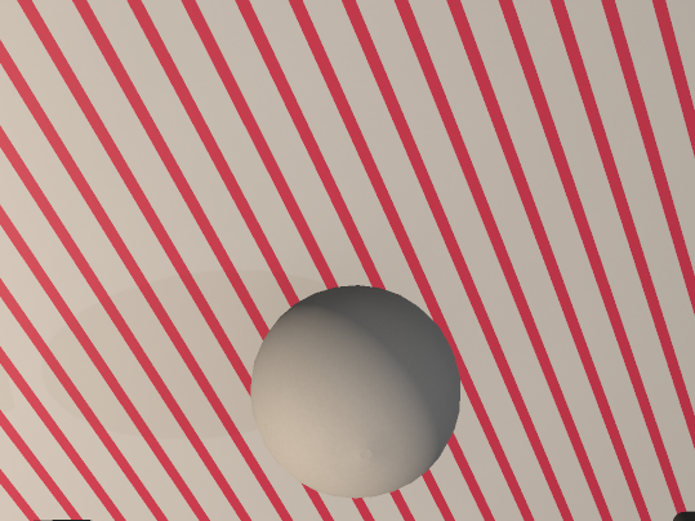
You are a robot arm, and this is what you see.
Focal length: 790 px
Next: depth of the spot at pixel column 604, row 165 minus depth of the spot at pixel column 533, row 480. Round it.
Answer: -0.03 m
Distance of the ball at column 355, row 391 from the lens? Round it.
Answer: 0.14 m
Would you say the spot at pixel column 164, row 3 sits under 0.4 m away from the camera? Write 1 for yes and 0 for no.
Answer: 1
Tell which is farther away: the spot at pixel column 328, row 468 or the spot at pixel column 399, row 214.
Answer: The spot at pixel column 399, row 214
